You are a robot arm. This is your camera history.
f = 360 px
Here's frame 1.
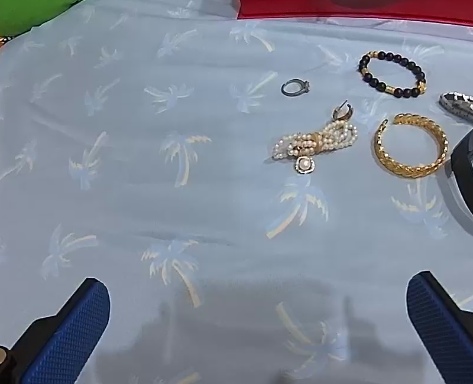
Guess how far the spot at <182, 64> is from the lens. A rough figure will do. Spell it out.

three hundred fifty-five millimetres

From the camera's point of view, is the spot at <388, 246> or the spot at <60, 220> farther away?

the spot at <60, 220>

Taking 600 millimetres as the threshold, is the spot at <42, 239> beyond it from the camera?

no

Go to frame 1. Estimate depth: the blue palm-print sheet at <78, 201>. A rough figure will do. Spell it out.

two hundred seventy-four millimetres

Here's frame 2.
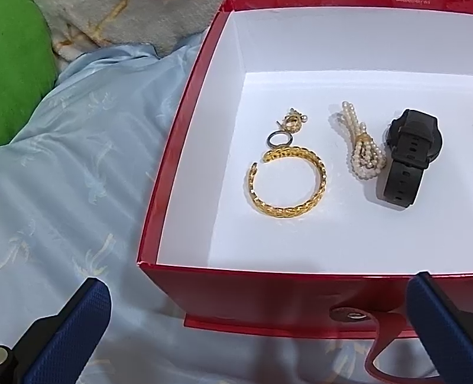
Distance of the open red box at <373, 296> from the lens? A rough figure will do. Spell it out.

one hundred forty-two millimetres

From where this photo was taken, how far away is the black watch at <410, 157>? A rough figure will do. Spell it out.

two hundred twenty-three millimetres

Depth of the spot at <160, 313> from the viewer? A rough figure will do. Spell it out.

two hundred twenty-seven millimetres

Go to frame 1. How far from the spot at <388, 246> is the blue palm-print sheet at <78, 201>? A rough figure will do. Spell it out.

two hundred thirty-two millimetres

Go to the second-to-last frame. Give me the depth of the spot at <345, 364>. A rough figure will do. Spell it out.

one hundred seventy-nine millimetres

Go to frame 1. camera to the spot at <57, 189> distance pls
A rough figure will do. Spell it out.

two hundred eighty-four millimetres

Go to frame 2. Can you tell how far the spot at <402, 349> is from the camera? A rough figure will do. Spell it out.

one hundred eighty-eight millimetres

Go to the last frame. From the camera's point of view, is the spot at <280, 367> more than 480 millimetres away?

no

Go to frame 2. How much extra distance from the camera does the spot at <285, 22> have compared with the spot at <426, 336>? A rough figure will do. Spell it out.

two hundred seven millimetres

